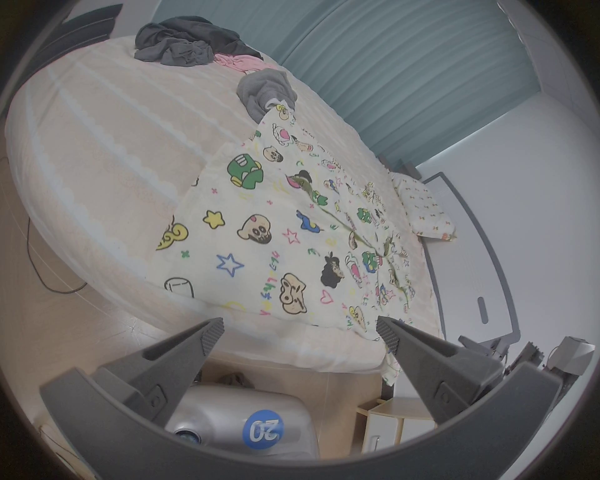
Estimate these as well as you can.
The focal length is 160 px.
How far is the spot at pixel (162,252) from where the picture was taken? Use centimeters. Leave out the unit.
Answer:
11.8
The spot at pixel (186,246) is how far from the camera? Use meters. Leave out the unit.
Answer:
0.134
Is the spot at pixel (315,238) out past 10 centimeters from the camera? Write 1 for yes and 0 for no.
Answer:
1
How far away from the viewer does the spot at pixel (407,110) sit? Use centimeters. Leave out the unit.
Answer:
108.2
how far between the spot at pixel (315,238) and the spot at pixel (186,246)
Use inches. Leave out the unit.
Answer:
6.9
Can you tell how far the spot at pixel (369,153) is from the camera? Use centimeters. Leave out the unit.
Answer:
104.8
